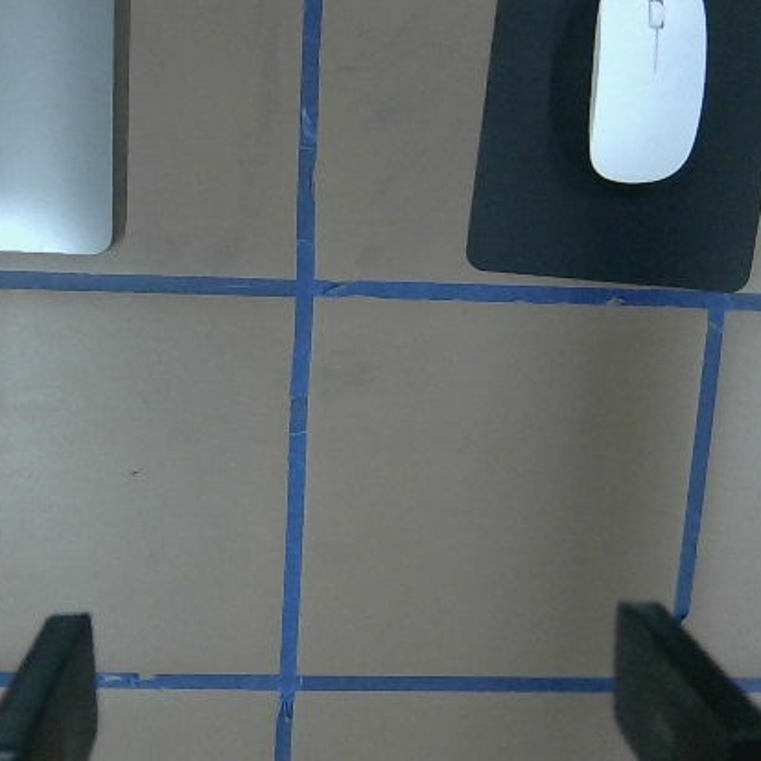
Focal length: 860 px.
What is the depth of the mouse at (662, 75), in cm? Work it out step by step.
Actual size ≈ 5.9 cm
Edges: (593, 71), (704, 79)
Size in pixels = √((704 − 593)² + (79 − 71)²) = 111 px
Distance = focal length × actual size ÷ size in pixels = 860 × 5.9 ÷ 111 = 45.7 cm
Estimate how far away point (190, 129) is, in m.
0.465
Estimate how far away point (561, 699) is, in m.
0.526
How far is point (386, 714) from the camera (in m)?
0.523
